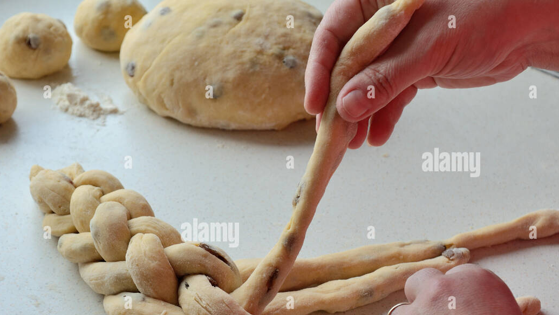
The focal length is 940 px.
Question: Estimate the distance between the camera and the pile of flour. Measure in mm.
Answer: 762 mm

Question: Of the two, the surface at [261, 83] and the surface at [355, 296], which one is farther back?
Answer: the surface at [261, 83]

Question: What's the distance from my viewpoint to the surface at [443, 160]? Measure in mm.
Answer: 703 mm

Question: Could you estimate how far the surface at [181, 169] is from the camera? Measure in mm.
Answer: 694 mm

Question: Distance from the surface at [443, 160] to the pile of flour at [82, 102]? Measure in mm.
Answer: 289 mm

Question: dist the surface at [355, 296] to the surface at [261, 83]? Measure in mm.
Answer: 205 mm

